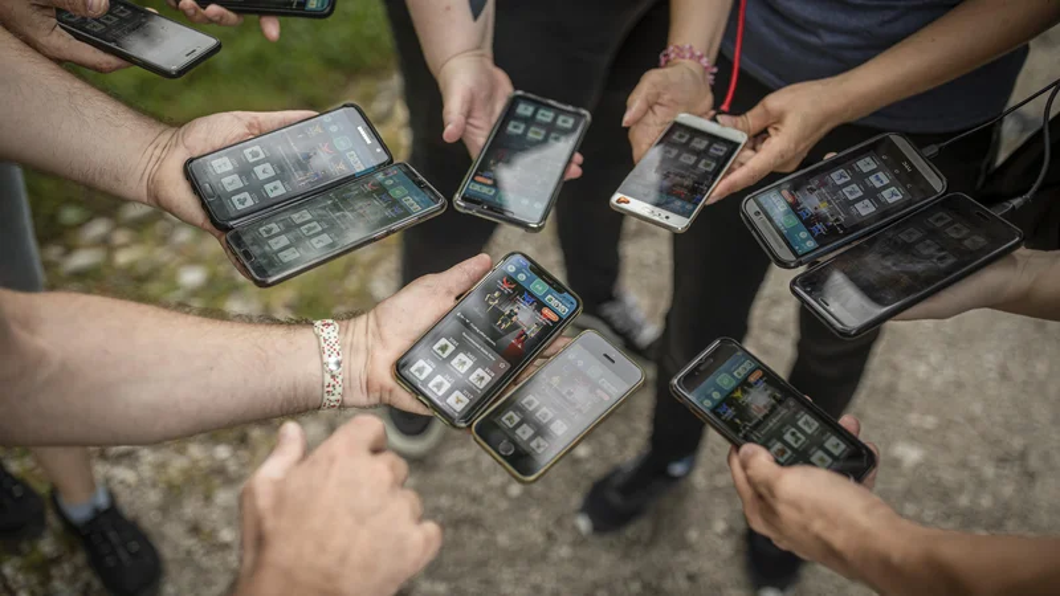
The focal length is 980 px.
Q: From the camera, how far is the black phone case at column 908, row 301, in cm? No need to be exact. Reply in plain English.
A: From the viewpoint of this photo, the black phone case at column 908, row 301 is 72 centimeters away.
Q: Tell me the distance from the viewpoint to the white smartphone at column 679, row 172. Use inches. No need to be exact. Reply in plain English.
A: The range from the camera to the white smartphone at column 679, row 172 is 32 inches.
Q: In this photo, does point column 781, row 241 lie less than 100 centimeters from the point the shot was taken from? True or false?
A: true
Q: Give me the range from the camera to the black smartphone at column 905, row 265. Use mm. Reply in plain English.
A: The z-distance from the camera to the black smartphone at column 905, row 265 is 735 millimeters.
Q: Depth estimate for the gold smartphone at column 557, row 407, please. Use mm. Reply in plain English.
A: The depth of the gold smartphone at column 557, row 407 is 723 millimeters.
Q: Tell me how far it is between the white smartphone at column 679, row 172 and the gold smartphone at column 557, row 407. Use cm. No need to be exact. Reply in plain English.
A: Going straight from the white smartphone at column 679, row 172 to the gold smartphone at column 557, row 407 covers 22 centimeters.
